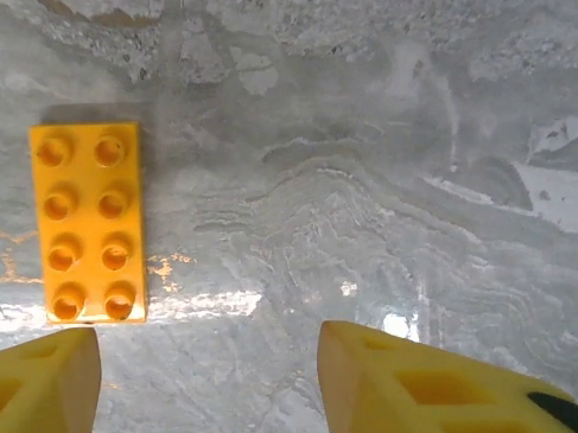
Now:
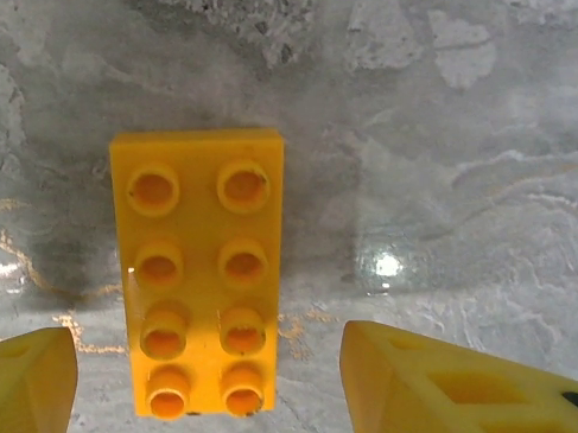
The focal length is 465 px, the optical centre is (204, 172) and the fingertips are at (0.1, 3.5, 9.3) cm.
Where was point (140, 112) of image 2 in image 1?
[53, 110]
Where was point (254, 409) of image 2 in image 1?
[127, 315]
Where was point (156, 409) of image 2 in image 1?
[57, 313]
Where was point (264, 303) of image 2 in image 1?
[130, 236]
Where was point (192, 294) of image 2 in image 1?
[81, 229]
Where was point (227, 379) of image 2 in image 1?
[108, 293]
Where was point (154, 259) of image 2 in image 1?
[56, 202]
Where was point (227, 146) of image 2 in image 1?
[99, 128]
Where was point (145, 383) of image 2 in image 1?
[52, 296]
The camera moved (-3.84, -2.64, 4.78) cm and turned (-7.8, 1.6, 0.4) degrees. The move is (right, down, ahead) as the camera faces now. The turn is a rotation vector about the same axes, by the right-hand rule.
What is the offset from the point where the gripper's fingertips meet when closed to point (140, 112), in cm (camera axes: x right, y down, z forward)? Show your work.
Same point in image 1: (53, 110)
Lens distortion: small
Corrected for the turn = (53, 110) rotated by (7.8, -1.6, -0.4) degrees = (33, 44)
Shift in x = 33 - 140 = -107 px
Pixels from centre = 33 - 204 = -171 px
Depth = (focal length × move right - pixels from centre × move ahead) / shift = (465 × (-3.84) - (-171) × 4.78) / (-107) = (-1785.6 - (-817.38)) / (-107) = -968.22 / (-107) = 9.0 cm
Right of the camera = (x - centre x) × depth / focal length = (140 - 204) × 9.0 / 465 = -1.2 cm
Down from the camera = (y - centre y) × depth / focal length = (112 - 172) × 9.0 / 465 = -1.2 cm
From the fingertips = (right, down, depth) - fingertips = (-1.2, -1.2, 9.0) - (0.1, 3.5, 9.3) = (-1.3, -4.7, -0.3) cm
Between the fingers? no
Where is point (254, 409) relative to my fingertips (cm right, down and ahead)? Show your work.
Same point in image 1: (127, 315)
Lens distortion: small
Corrected for the turn = (127, 315) rotated by (7.8, -1.6, -0.4) degrees = (117, 249)
Shift in y = 249 - 409 = -160 px
Pixels from centre = 249 - 172 = 77 px
Depth = (focal length × move down - pixels from centre × move ahead) / shift = (465 × (-2.64) - 77 × 4.78) / (-160) = (-1227.6 - 368.06) / (-160) = -1595.66 / (-160) = 10.0 cm
Right of the camera = (x - centre x) × depth / focal length = (254 - 204) × 10.0 / 465 = 1.1 cm
Down from the camera = (y - centre y) × depth / focal length = (409 - 172) × 10.0 / 465 = 5.1 cm
From the fingertips = (right, down, depth) - fingertips = (1.1, 5.1, 10.0) - (0.1, 3.5, 9.3) = (1.0, 1.6, 0.7) cm
Between the fingers? maybe
